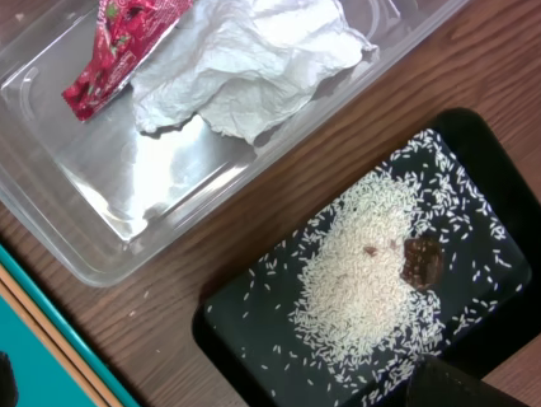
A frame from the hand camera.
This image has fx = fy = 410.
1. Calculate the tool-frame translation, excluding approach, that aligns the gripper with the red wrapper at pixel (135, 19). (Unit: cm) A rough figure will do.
To line the gripper up with the red wrapper at pixel (135, 19) in its own frame, it should move 5 cm left and 8 cm up.
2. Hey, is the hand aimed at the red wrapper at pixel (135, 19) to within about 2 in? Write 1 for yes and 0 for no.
0
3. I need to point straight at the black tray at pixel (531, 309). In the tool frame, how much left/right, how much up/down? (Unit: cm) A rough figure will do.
Aligning the claw with the black tray at pixel (531, 309) in the gripper frame takes 27 cm right and 14 cm down.
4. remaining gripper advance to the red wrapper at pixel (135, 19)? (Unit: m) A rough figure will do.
Around 0.25 m to go.
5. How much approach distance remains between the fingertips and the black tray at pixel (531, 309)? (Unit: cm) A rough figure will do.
Still 22 cm.
